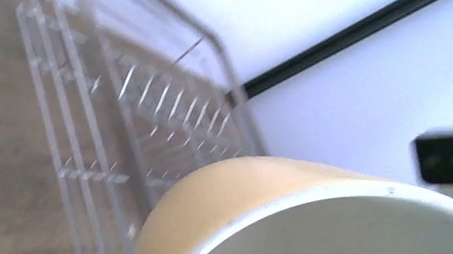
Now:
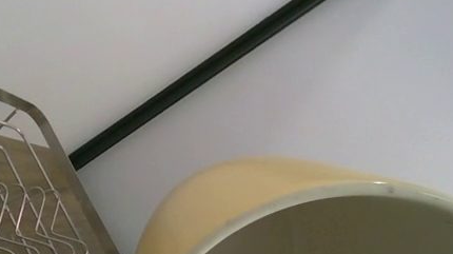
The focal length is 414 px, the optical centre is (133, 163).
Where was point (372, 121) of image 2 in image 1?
out of view
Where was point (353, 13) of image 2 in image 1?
out of view
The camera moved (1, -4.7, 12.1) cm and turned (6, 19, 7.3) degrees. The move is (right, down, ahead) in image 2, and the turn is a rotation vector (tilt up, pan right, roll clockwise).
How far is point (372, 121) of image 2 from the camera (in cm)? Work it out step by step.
Same point in image 1: out of view, so can't triangulate
Depth ~ 71.7 cm
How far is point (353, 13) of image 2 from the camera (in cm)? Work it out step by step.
Same point in image 1: out of view, so can't triangulate
Depth ~ 74.6 cm
